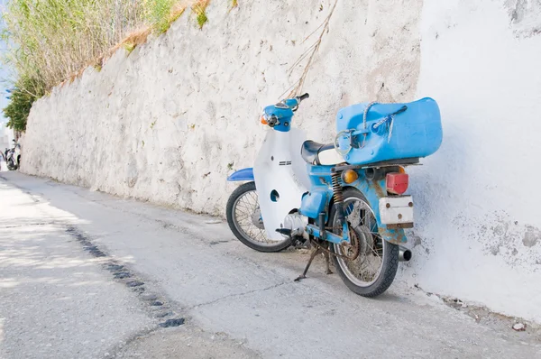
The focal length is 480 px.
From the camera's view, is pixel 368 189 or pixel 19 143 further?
pixel 19 143

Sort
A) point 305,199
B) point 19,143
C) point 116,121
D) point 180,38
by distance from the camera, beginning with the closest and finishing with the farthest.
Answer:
point 305,199 → point 180,38 → point 116,121 → point 19,143

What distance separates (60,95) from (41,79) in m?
3.56

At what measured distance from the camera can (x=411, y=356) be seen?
230cm

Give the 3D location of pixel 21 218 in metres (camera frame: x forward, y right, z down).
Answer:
(6.56, -3.44, 0.54)

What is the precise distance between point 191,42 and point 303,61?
10.2 ft

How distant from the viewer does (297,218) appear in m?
3.88

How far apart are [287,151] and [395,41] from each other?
1.28 metres

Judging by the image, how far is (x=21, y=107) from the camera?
22.2 m

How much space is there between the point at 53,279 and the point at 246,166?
2921mm

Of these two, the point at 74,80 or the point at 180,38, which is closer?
the point at 180,38

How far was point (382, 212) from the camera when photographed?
9.38 feet

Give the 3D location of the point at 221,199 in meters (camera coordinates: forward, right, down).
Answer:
(6.46, -0.67, 0.28)

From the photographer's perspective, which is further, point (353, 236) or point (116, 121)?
point (116, 121)

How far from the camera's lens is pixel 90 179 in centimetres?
1220

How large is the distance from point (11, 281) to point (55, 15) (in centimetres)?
1390

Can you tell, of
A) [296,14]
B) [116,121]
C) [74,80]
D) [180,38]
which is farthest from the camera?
[74,80]

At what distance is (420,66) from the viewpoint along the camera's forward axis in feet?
11.5

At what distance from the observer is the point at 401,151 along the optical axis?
9.00 feet

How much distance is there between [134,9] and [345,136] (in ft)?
37.4

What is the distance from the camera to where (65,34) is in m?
15.2

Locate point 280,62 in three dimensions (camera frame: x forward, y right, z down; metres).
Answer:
(5.49, 0.12, -1.35)

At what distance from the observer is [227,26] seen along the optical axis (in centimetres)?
672
